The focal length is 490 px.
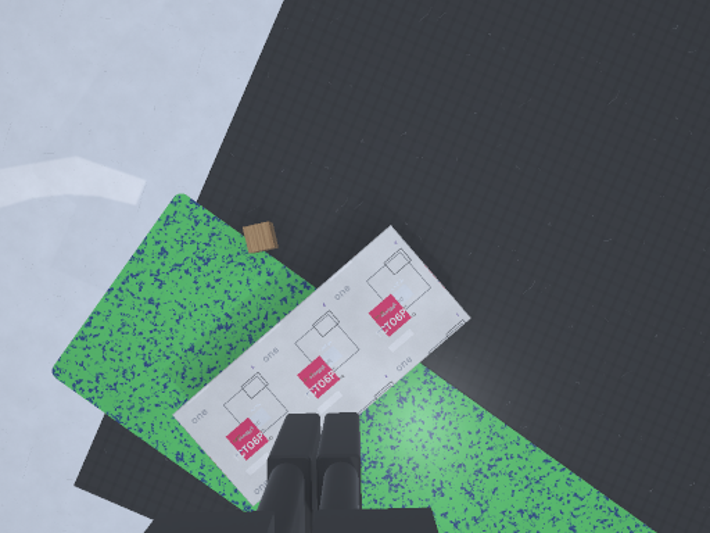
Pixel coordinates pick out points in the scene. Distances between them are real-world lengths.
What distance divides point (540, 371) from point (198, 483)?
348 mm

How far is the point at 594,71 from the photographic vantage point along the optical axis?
1.547 feet

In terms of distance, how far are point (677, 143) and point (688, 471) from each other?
318 millimetres

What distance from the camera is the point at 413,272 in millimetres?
412

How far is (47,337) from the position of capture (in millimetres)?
1290

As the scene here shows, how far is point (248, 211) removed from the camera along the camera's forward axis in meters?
0.47

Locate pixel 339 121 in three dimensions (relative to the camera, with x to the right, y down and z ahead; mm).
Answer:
(-15, -139, 471)

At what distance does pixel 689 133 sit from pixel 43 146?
1404mm

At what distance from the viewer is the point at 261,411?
414 mm

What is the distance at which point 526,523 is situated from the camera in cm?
47.7

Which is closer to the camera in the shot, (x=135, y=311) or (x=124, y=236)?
(x=135, y=311)

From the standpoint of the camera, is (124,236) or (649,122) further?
(124,236)

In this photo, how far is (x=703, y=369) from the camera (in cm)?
47.8

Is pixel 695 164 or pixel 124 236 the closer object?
pixel 695 164

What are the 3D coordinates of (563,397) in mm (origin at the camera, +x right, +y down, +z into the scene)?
(203, 127, 477)

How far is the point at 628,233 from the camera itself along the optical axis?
0.47m

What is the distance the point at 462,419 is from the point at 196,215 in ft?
1.06
